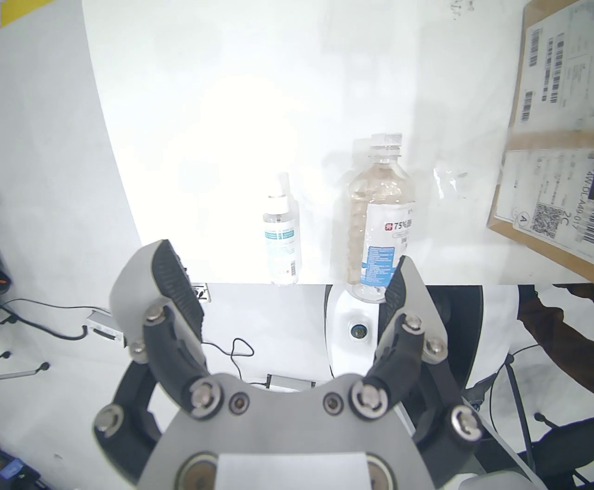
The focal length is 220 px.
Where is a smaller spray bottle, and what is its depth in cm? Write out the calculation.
Pixel: (279, 222)
Edges: (274, 175), (285, 285)
Apparent size = √((285 - 274)² + (285 - 175)²) = 111 px
Real size ≈ 13.8 cm
Depth = focal length · real size / apparent size = 220 · 13.8 / 111 = 27.4 cm
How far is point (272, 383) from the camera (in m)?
1.24
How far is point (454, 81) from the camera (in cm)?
21.3
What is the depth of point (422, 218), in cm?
27.2
